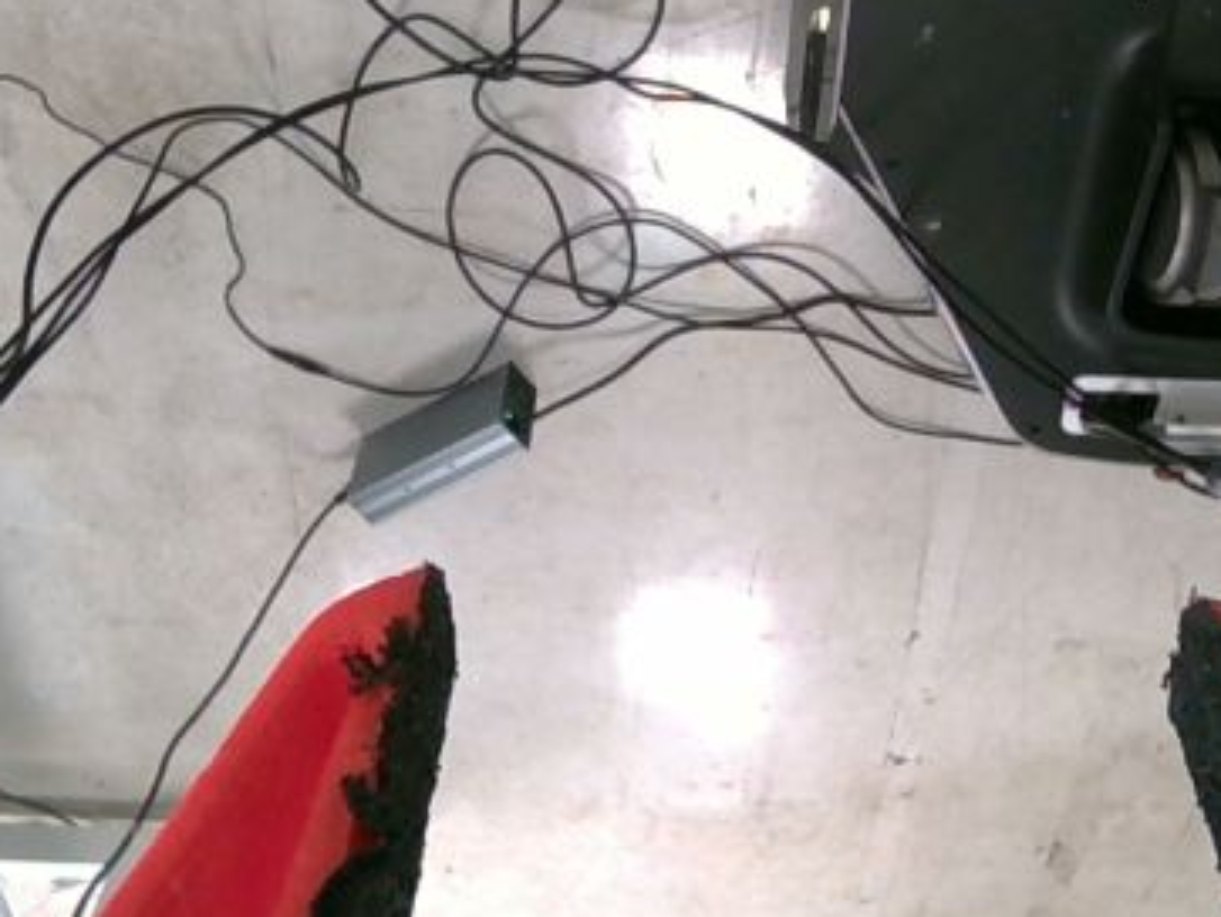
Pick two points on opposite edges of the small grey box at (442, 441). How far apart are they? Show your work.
Actual size ~ 21.7 cm
Edges: (350, 488), (534, 396)
Size in pixels = sqrt((534 - 350)**2 + (488 - 396)**2) = 206 px
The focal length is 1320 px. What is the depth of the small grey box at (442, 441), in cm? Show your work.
Distance from the camera = focal length * actual size / size in pixels = 1320 * 21.7 / 206 = 139.0 cm
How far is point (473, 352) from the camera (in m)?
1.375
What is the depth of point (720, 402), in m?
1.419
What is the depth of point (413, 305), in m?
1.338
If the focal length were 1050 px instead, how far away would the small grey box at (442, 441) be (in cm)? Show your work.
Distance from the camera = focal length * actual size / size in pixels = 1050 * 21.7 / 206 = 110.6 cm
